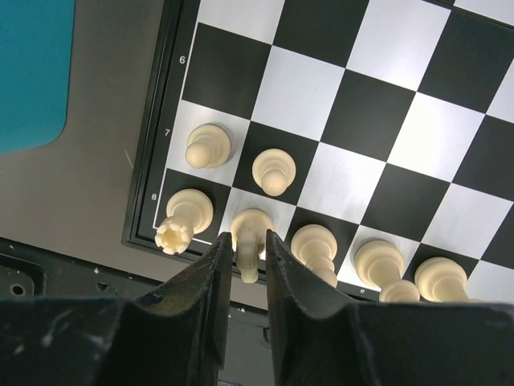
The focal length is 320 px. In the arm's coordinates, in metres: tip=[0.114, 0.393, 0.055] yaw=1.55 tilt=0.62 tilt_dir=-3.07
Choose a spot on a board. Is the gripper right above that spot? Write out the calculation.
Board: at (386, 96)
Going straight down, the gripper lands at: (249, 238)
Offset right in the image ≈ 0.064 m
Offset up in the image ≈ 0.066 m
Image right, in the arm's axes = (cos(yaw), sin(yaw)) = (cos(1.55), sin(1.55)) = (0.021, 1.000)
Image up, in the arm's axes = (-sin(yaw), cos(yaw)) = (-1.000, 0.021)
Move = offset right · image right + offset up · image up = 0.064 · (0.021, 1.000) + 0.066 · (-1.000, 0.021) = (-0.065, 0.065) m
Goal = tip + move = (0.114, 0.393) + (-0.065, 0.065) = (0.049, 0.458) m
Distance to move = √((-0.065)² + 0.065²) = 0.092 m
Lined up (within 0.02 m)? 0.092 ≥ 0.02, so no
